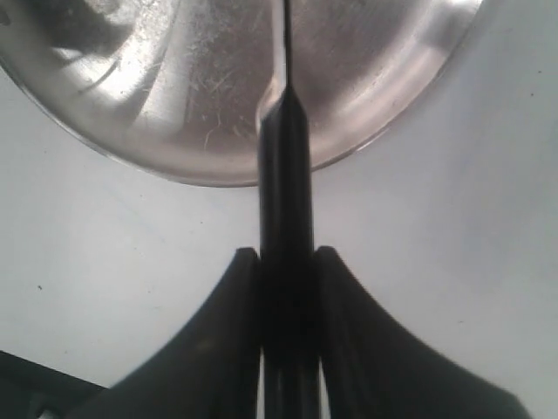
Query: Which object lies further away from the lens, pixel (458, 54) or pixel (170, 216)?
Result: It's pixel (170, 216).
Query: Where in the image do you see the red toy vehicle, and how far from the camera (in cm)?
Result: I don't see a red toy vehicle.
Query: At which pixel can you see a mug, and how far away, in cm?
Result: The camera can't see the mug from here.
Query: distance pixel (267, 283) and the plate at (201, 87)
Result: Straight line: 15.7 cm.
